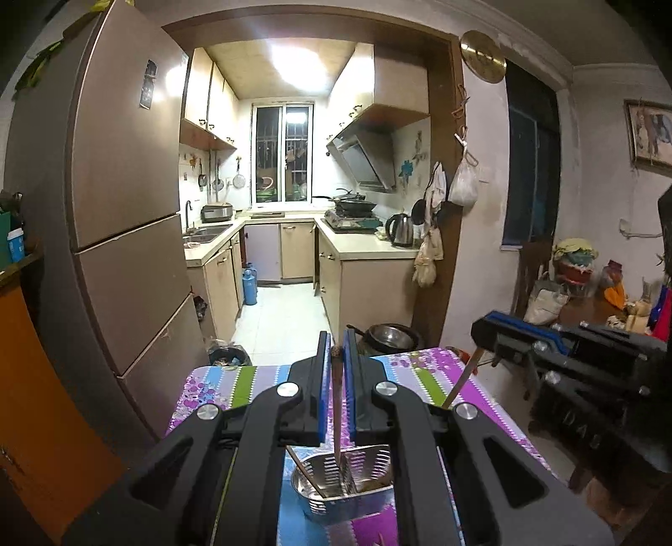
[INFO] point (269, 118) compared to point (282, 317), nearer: point (282, 317)
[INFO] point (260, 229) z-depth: 108 inches
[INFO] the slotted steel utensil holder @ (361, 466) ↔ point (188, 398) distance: 18 inches
